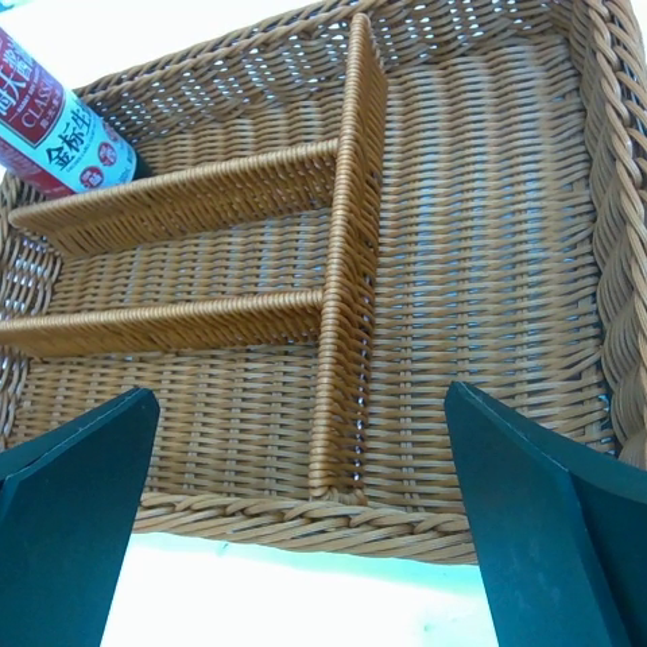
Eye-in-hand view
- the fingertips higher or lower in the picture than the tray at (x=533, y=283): lower
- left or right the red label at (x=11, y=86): left
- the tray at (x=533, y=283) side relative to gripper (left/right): right
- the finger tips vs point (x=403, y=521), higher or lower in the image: higher
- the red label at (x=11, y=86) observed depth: 284 mm
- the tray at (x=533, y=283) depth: 249 mm
